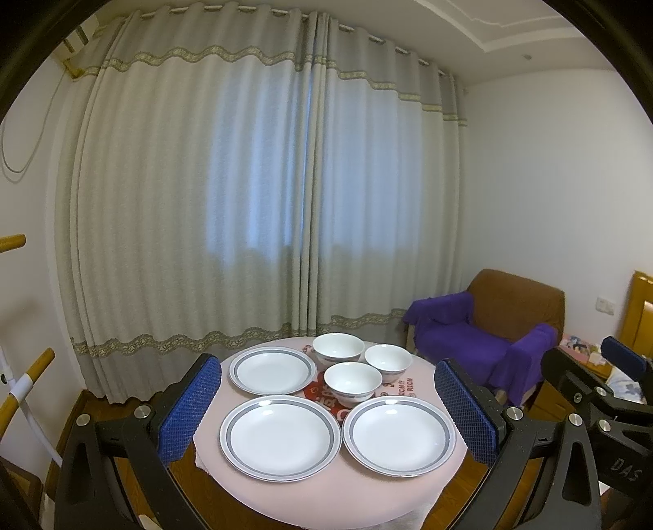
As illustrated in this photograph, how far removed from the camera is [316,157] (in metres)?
1.142

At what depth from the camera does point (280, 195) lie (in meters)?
1.170

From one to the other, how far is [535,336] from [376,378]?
1.039 meters

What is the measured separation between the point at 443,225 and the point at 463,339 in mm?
808

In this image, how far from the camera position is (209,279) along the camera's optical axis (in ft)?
3.747

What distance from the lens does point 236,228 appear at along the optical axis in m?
1.137

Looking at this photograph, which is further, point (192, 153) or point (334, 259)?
point (334, 259)

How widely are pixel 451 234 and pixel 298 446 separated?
5.632 feet

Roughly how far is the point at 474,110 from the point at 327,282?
1829 mm

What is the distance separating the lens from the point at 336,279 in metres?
1.430

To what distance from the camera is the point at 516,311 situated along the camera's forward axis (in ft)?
4.257

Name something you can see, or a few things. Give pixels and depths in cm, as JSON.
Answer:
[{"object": "purple throw", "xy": [481, 342], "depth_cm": 132.9}, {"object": "bowls", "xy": [338, 347], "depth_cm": 59.3}, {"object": "pink cloth", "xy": [327, 497], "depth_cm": 25.3}]

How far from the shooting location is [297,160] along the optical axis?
114.5 centimetres

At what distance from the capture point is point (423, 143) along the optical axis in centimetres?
145.9

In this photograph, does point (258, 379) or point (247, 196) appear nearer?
point (258, 379)

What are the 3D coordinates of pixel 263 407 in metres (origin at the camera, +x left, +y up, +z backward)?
(0.121, -0.225, -0.417)

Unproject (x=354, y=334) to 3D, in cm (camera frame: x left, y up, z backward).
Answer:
(-15.1, -30.7, -153.9)

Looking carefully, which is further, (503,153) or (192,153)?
(503,153)
